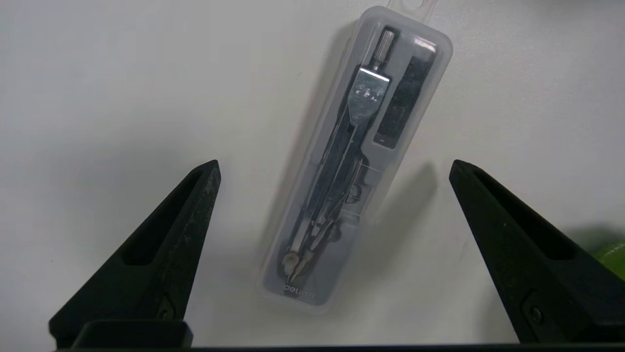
- depth reading for point (x=566, y=232) (centimeters): 14.8
- camera range to point (x=509, y=35) (centimeters): 12.7
- distance camera to point (x=135, y=249) (centimeters): 8.0
- depth of point (x=345, y=135) (centimeters): 12.6
- point (x=477, y=287) depth estimate (centimeters): 15.8
